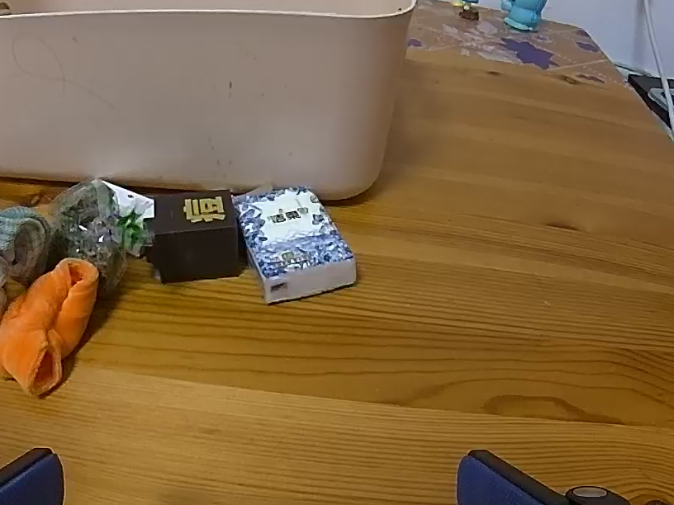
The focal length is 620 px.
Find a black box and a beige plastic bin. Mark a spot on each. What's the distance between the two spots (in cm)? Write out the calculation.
Black box: at (196, 230), depth ~ 29.0 cm
Beige plastic bin: at (238, 63), depth ~ 28.4 cm
Gap across the image ~ 8.5 cm
Depth gap = 29.0 - 28.4 = 0.6 cm
Distance = sqrt(gap across the image**2 + depth gap**2) = sqrt(8.5**2 + 0.6**2) = 8.5 cm
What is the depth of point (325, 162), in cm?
32.7
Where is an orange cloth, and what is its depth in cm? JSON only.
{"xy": [40, 331], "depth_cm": 25.4}
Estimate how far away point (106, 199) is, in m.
0.282
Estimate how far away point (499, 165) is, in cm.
40.1
